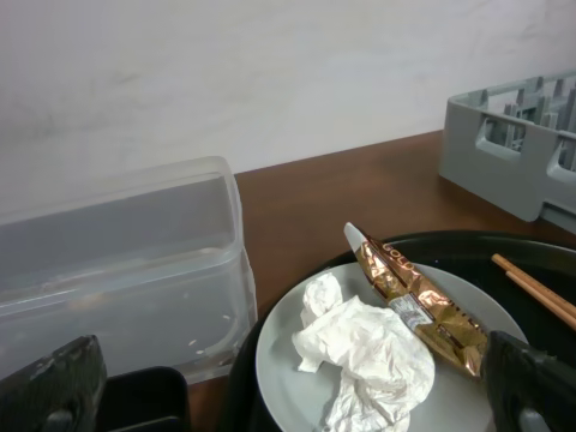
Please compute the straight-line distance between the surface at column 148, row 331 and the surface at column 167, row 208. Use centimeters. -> Roughly 17.7 centimeters in a straight line.
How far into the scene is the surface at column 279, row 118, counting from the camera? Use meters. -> It's about 0.605 meters away.
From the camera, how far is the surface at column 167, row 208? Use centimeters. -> Approximately 41.6 centimeters.
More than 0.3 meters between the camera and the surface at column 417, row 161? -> Yes.
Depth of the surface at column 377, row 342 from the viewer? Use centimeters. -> Approximately 26.1 centimeters.
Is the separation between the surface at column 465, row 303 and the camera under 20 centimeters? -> No.
